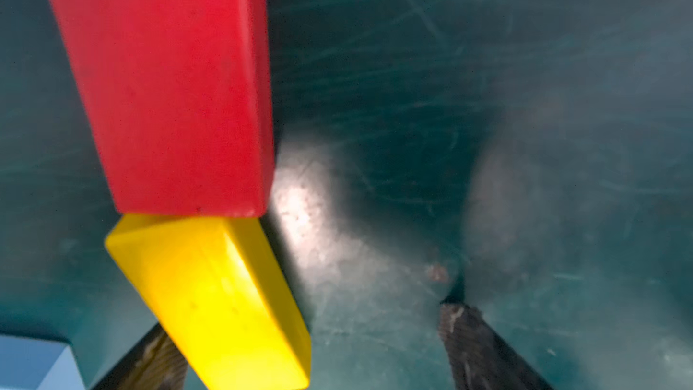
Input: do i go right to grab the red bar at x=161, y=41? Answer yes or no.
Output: no
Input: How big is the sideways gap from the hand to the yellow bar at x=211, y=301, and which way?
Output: left 27 mm
